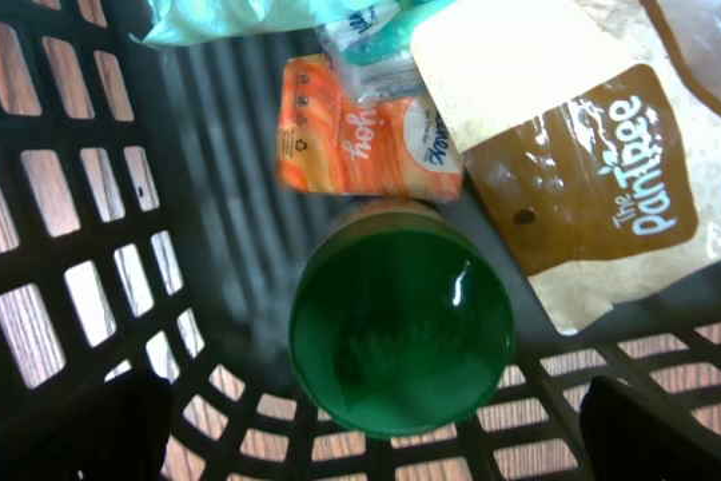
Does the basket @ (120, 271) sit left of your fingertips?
Yes.

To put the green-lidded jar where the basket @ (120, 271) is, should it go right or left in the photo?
Left.

